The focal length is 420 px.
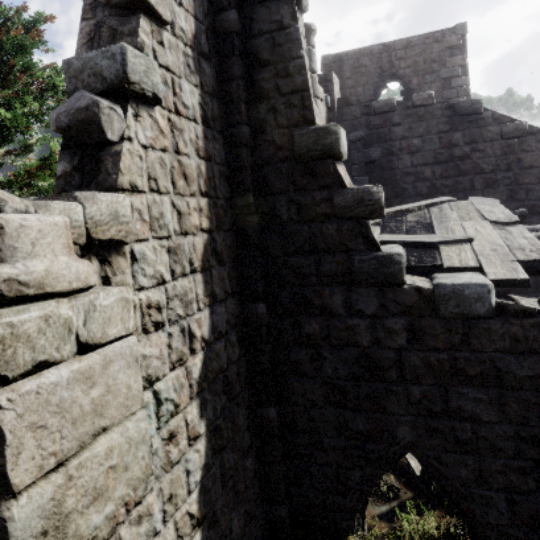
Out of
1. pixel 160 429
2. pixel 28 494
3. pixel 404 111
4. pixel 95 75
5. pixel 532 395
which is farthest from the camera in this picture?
pixel 404 111

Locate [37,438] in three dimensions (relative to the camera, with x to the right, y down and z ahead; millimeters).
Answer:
(-1041, 758, 1813)

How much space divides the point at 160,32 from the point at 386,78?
17.1 metres

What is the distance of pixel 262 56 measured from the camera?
6266 mm

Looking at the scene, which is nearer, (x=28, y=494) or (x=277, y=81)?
(x=28, y=494)

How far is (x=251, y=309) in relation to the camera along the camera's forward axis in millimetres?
6477

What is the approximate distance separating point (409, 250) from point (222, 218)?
3.67m

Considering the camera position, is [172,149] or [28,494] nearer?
[28,494]

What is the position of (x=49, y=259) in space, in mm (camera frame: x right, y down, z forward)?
(-1141, -54, 2076)

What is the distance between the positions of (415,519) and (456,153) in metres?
10.8

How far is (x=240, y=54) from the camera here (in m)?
6.22

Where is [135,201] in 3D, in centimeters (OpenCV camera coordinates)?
(-130, -66, 394)

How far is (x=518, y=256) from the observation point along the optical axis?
264 inches

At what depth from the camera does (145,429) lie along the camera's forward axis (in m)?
2.59

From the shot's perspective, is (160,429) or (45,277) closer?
(45,277)

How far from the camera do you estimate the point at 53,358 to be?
1.94 m

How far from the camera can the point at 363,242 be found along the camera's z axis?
20.2 feet

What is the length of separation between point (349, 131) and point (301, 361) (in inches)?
416

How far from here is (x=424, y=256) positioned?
24.1ft

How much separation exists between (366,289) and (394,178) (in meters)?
9.50

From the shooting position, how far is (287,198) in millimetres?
6427

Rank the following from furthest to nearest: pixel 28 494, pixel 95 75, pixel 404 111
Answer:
pixel 404 111 → pixel 95 75 → pixel 28 494

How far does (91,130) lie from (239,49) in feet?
11.4
